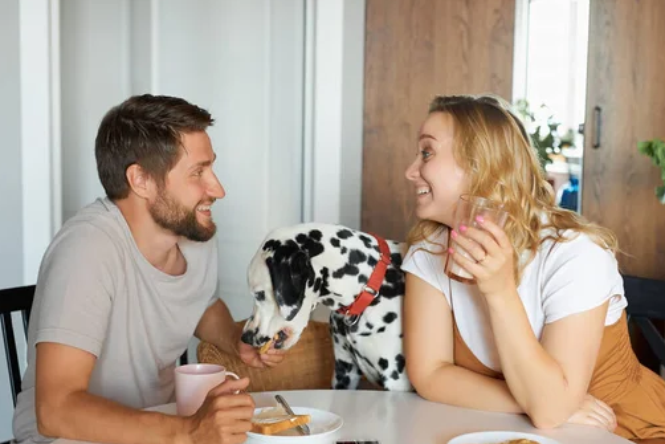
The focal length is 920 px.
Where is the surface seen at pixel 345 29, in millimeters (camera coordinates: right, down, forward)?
(52, -794, 3807)

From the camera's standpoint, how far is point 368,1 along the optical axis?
3.82m

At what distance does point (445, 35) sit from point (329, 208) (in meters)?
0.89

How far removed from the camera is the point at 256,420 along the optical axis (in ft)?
4.97

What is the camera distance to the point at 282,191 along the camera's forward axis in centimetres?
407

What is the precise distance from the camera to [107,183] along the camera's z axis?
202 centimetres

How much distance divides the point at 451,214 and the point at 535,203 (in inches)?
6.8

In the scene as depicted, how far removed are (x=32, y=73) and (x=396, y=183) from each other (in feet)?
4.96

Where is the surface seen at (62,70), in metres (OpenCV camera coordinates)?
(-1.14, -0.64, 3.91)

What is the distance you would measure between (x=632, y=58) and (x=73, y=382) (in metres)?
3.02

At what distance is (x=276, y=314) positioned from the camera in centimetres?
199

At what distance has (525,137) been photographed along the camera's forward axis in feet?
6.15

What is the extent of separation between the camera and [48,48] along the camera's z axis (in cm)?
340

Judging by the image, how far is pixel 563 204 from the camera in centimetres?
411

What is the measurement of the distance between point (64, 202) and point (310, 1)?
4.40 ft

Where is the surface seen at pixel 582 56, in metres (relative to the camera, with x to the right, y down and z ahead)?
(1.08, -0.71, 3.96)

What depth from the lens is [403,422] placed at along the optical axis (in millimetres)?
1597

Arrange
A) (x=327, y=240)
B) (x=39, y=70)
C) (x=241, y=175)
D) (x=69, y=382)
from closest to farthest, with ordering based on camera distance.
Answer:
(x=69, y=382) → (x=327, y=240) → (x=39, y=70) → (x=241, y=175)

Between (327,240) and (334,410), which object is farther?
(327,240)

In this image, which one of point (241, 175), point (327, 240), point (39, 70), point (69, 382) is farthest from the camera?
point (241, 175)

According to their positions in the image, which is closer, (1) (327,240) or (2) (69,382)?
(2) (69,382)

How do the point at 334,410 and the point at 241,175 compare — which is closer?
the point at 334,410

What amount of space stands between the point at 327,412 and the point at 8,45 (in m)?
2.35
